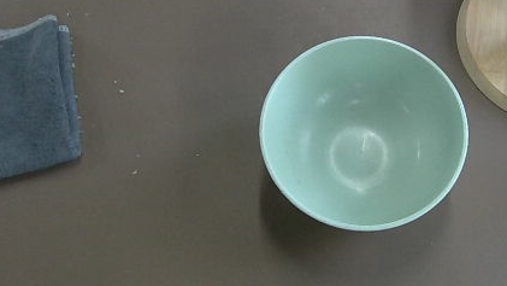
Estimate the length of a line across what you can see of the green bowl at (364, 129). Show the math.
Actual size ≈ 13.3 cm
Edges: (260, 133), (467, 133)
Apparent size = 467 - 260 = 207 px
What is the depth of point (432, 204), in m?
0.339
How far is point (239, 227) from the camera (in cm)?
39.3
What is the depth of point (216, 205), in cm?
39.9
